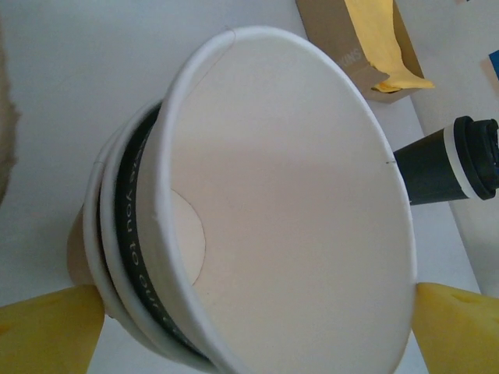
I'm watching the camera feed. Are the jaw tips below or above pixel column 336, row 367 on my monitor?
The jaw tips appear above pixel column 336, row 367 in the image.
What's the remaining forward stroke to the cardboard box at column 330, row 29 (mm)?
330 millimetres along the approach axis.
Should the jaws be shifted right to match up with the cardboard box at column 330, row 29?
Yes
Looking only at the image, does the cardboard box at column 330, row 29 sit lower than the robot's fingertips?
No.
